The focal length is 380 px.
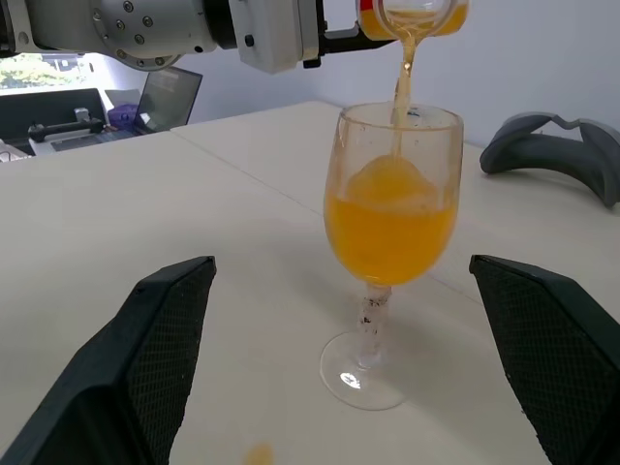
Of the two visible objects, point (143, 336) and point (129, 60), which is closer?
point (143, 336)

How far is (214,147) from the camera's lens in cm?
66.9

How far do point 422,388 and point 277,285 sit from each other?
0.492ft

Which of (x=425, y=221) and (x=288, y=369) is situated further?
(x=288, y=369)

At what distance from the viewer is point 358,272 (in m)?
0.199

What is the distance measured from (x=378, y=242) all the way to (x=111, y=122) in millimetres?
1111

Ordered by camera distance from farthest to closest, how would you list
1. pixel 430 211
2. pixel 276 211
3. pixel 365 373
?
1. pixel 276 211
2. pixel 365 373
3. pixel 430 211

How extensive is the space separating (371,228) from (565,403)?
118mm

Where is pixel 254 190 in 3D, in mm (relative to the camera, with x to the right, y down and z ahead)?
(-69, -59, 525)

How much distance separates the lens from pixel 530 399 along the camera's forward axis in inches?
3.01

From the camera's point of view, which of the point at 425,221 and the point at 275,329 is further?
the point at 275,329

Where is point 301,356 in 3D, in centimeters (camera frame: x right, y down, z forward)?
(-0.2, 9.2, 28.3)

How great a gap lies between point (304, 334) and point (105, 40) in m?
0.243

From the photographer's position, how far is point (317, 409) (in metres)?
0.248

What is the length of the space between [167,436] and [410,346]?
0.254 meters

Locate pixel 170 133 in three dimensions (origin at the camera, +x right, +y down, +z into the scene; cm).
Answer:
(-25.6, -19.3, 72.8)

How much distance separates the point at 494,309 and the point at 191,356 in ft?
0.239

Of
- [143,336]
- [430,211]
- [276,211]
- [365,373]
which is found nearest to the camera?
[143,336]

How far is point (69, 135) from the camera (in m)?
0.938

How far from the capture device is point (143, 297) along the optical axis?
0.236 ft

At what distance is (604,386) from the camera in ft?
0.192

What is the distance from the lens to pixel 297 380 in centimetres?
26.6

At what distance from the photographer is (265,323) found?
0.310 meters
